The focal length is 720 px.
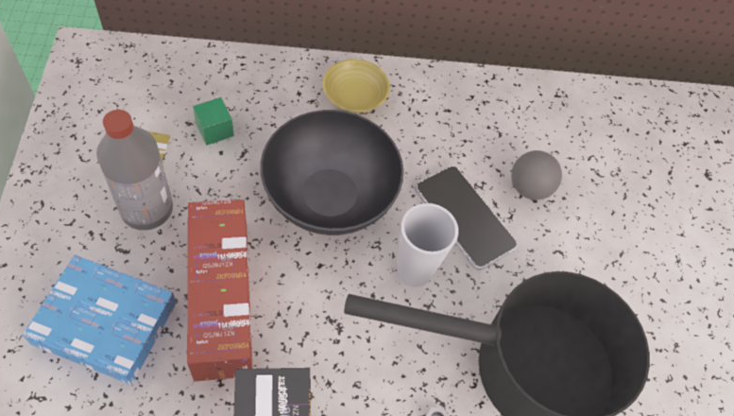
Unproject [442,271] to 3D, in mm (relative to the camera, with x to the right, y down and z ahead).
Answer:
(96, 81, 916)

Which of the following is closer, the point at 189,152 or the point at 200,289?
the point at 200,289

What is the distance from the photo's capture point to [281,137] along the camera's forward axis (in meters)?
0.934

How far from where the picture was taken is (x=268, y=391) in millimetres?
625

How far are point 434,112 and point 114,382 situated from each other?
1.835 ft

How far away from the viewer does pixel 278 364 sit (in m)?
0.836

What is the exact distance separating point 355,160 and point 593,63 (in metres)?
0.598

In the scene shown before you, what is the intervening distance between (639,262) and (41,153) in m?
0.804

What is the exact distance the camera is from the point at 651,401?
85.8cm

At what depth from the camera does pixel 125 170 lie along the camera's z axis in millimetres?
790

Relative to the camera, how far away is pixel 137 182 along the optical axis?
31.94 inches

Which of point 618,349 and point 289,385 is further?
point 618,349

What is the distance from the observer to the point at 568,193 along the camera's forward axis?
0.995m

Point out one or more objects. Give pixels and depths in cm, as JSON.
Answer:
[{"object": "nut", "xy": [438, 412], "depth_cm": 81.6}, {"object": "box", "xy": [101, 319], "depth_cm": 80.8}, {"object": "bowl", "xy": [332, 171], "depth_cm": 97.1}]

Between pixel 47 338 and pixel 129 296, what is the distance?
97mm

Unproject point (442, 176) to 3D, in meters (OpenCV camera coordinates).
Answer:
(0.103, -0.043, 0.979)

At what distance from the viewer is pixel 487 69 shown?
43.09 inches

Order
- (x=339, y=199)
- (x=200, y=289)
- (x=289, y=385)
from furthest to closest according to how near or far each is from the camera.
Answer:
1. (x=339, y=199)
2. (x=200, y=289)
3. (x=289, y=385)
